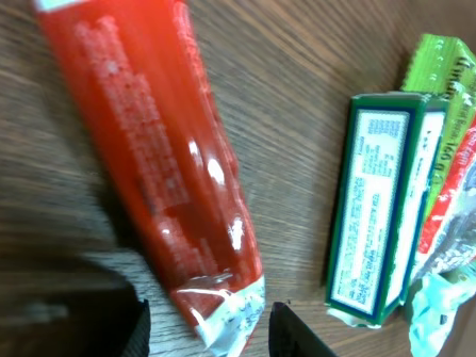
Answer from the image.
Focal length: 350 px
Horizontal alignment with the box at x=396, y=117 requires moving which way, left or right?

right

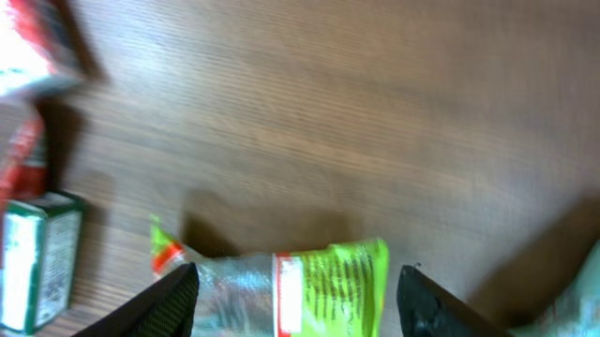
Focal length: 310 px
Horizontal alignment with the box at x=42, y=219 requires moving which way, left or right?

left

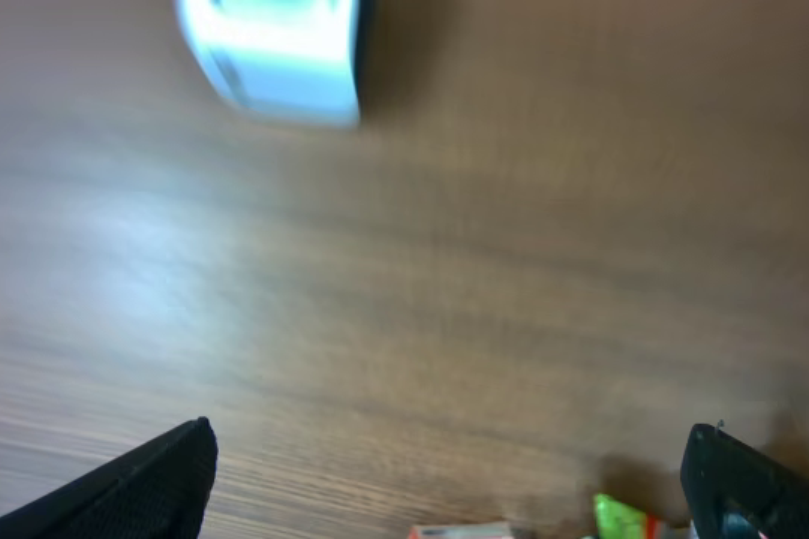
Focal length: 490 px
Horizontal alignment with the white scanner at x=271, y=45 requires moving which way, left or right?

left

